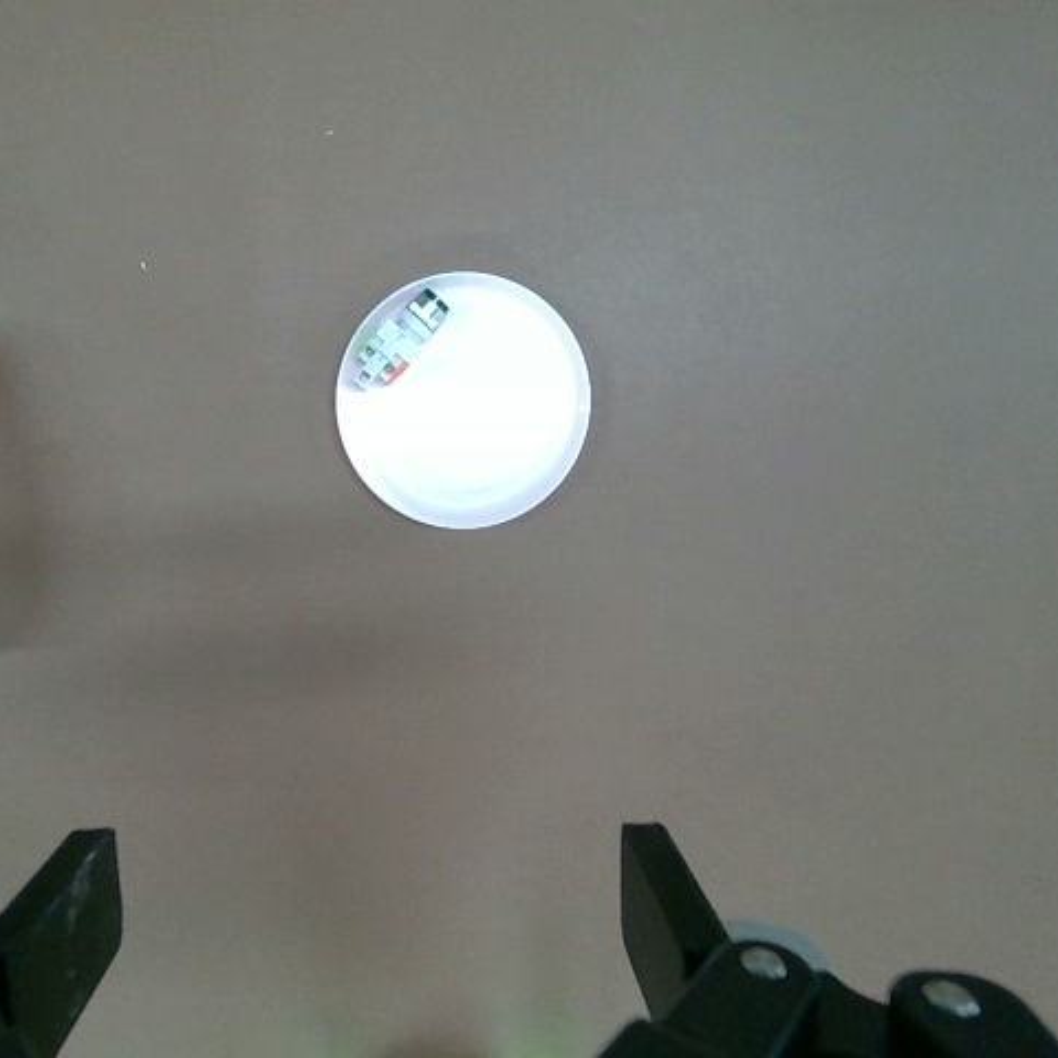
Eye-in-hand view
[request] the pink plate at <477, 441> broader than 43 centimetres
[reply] No
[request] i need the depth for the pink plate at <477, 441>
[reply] Seen from the camera, the pink plate at <477, 441> lies at a depth of 63 centimetres.
